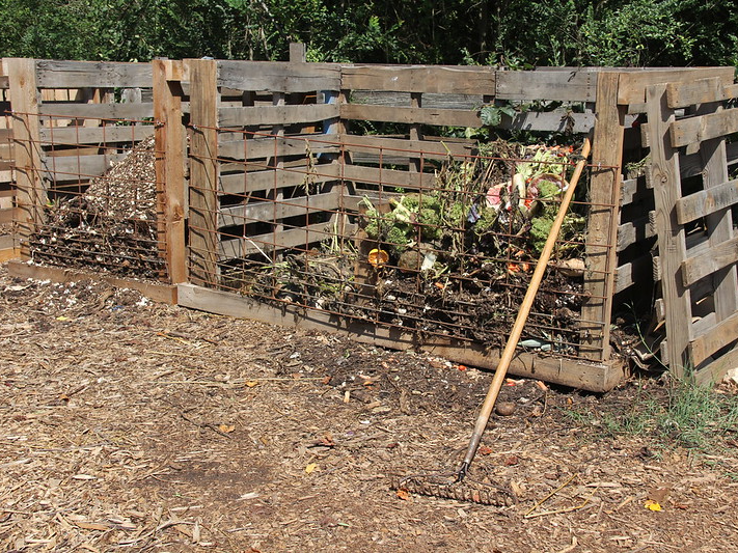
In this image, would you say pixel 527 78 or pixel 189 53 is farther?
pixel 189 53

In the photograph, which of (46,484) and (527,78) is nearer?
(46,484)

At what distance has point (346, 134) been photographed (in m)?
7.96

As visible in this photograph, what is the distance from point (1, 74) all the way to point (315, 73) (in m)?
2.69

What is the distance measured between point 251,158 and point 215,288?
3.72 ft

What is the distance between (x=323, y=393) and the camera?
16.8 feet

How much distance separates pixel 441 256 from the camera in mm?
5458

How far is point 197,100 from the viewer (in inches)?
250

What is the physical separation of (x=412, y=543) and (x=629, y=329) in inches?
97.7

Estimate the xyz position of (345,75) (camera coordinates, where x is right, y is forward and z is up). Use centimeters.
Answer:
(-21, 762, 175)

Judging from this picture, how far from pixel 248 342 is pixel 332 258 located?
829mm

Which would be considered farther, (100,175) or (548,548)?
(100,175)

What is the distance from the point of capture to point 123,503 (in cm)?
383

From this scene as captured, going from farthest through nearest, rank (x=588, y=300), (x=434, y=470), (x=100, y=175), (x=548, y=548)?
1. (x=100, y=175)
2. (x=588, y=300)
3. (x=434, y=470)
4. (x=548, y=548)

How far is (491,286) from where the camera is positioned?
527cm

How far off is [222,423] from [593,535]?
80.0 inches

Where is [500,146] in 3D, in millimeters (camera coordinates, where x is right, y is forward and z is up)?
(894, 5934, 879)

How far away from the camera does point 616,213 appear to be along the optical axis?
483 centimetres

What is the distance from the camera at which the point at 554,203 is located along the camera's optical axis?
17.0 ft

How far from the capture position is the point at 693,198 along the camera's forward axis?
486 cm

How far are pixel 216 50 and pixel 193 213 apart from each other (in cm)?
639

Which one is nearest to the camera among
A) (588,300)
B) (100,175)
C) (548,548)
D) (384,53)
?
(548,548)

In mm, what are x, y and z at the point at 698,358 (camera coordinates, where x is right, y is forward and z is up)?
(1866, 4944, -465)
